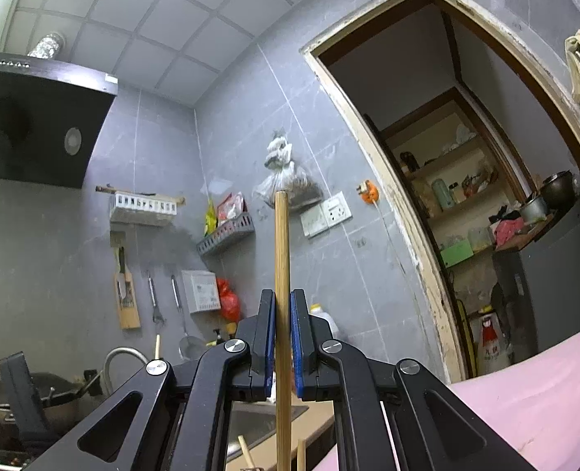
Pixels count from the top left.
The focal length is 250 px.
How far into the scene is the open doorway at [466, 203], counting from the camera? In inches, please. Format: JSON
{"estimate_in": 60.4}

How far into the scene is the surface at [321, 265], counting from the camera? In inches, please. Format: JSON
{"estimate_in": 31.3}

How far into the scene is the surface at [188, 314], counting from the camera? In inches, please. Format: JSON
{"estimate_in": 33.6}

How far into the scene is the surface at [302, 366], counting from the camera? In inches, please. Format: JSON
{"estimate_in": 2.9}

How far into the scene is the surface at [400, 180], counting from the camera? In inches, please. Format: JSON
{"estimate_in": 28.6}

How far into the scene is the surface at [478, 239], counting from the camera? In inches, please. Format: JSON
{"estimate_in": 57.6}

